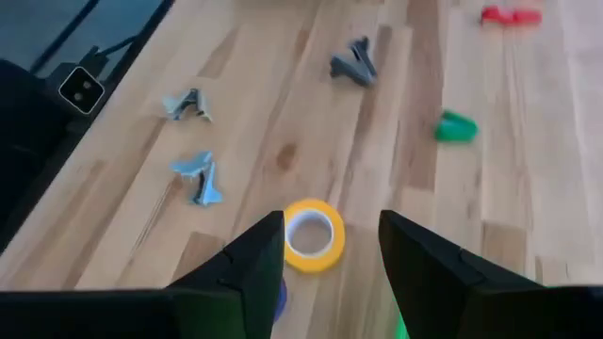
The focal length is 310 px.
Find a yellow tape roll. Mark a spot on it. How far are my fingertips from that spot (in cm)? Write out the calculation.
Where the fingertips would meet: pixel (337, 221), depth ~ 10.9 cm
Yellow tape roll: pixel (311, 208), depth ~ 27.6 cm
Forward = object depth - fingertip depth = 27.6 - 10.9 = 16.7 cm
Right of the fingertips ~ -0.7 cm
Down from the fingertips ~ 1.7 cm
Straight-line distance = sqrt(forward**2 + right**2 + down**2) = sqrt(16.7**2 + (-0.7)**2 + 1.7**2) = 16.8 cm
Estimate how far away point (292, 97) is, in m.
0.37
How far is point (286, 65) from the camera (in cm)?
39.1
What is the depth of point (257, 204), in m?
0.31
